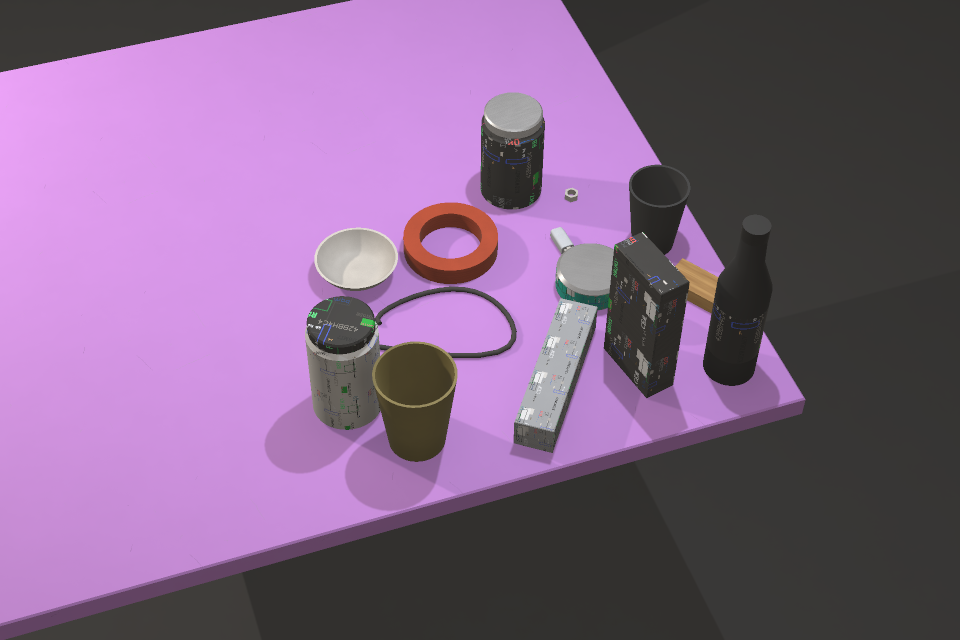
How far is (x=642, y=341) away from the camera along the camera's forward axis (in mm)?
1748

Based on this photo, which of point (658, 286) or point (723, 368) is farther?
point (723, 368)

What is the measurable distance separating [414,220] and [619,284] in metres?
0.322

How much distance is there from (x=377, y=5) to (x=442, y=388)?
2.483 ft

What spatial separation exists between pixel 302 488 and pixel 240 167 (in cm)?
51.4

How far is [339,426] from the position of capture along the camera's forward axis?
1754mm

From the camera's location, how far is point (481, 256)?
1908 mm

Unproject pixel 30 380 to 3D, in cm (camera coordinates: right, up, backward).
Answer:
(-51.2, -6.9, -180.8)

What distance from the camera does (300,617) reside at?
251.2 centimetres

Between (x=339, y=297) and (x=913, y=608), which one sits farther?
(x=913, y=608)

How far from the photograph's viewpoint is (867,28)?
3.497 metres

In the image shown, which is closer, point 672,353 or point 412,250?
point 672,353

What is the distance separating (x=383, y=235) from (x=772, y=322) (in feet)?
3.949

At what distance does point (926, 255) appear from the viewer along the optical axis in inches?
119.85

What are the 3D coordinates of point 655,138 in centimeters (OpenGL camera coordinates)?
(36.0, 37.2, -325.5)

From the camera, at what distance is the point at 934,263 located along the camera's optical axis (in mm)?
3031

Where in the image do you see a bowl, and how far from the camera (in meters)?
(356, 258), 1.932 meters

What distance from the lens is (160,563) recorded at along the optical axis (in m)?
1.649
